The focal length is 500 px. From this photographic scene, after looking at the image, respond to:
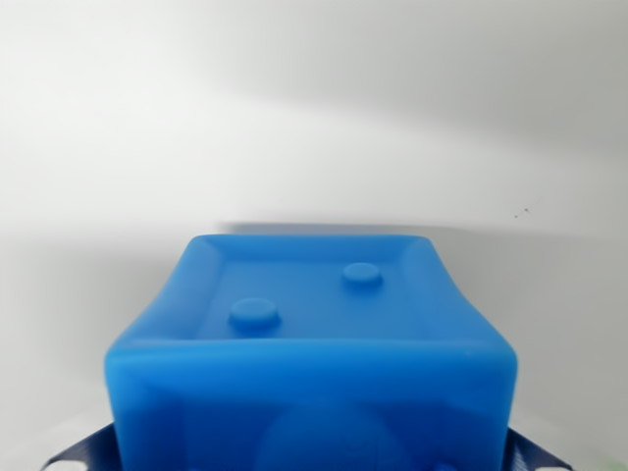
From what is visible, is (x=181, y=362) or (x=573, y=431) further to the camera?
(x=573, y=431)

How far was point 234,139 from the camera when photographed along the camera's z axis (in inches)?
4.53

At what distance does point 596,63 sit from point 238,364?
99 millimetres

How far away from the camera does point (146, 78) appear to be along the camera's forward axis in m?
0.11

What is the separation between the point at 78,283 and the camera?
0.12 metres

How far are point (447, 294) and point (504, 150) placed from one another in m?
0.05

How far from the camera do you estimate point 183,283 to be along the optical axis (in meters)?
0.09

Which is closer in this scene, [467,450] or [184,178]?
[467,450]

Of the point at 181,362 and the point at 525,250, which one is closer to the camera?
the point at 181,362

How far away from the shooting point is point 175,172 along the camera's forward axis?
0.385 feet

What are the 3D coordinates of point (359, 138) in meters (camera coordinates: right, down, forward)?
(0.009, -0.023, 0.115)

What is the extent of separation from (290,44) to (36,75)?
0.06m

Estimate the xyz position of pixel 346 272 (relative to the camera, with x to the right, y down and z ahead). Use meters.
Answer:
(0.005, 0.007, 0.092)

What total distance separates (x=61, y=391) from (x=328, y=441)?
0.311 feet

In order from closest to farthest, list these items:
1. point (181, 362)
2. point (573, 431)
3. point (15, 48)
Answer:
point (181, 362) → point (15, 48) → point (573, 431)

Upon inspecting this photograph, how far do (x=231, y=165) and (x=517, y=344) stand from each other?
0.282 ft

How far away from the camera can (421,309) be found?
83 mm

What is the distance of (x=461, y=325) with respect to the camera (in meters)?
0.08

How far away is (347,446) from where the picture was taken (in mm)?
73

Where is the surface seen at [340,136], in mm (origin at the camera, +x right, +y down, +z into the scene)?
(4, -23, 115)

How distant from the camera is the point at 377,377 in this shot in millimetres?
69

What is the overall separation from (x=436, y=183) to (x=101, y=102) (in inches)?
3.10

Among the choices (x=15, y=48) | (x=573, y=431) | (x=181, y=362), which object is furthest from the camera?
(x=573, y=431)
